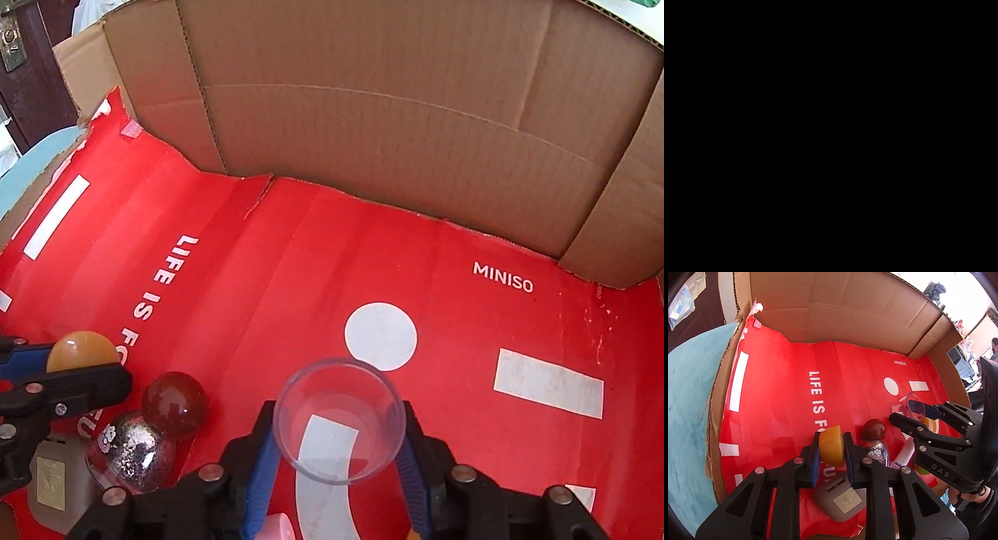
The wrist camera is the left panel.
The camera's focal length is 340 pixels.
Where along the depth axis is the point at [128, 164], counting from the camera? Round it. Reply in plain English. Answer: In camera coordinates, the point at [128, 164] has a depth of 19cm.
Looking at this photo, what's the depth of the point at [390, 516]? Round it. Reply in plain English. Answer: The distance between the camera and the point at [390, 516] comes out to 10cm.
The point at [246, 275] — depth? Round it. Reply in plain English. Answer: The point at [246, 275] is at a depth of 16cm.
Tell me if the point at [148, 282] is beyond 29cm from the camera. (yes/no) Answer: no
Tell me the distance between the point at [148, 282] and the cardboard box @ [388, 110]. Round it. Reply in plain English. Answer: The straight-line distance between the point at [148, 282] and the cardboard box @ [388, 110] is 15cm.
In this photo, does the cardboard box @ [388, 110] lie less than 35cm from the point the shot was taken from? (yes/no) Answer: yes
